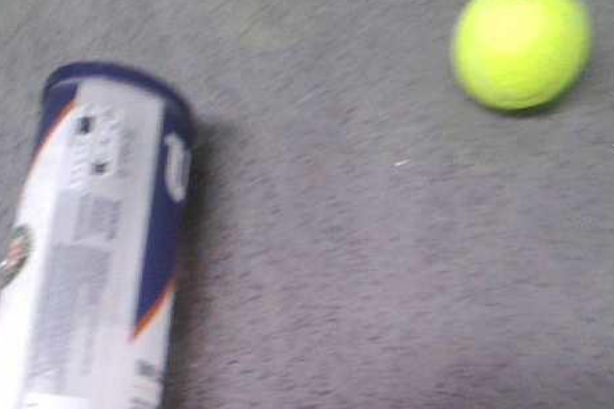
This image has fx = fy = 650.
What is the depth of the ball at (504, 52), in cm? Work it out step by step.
Actual size ≈ 7.1 cm
Opposite edges: (452, 52), (589, 52)
Size in the image = 589 - 452 = 137 px
Distance = focal length × actual size / size in the image = 650 × 7.1 / 137 = 33.7 cm
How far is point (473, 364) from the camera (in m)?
0.325
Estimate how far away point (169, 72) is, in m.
0.412
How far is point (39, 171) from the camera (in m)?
0.305
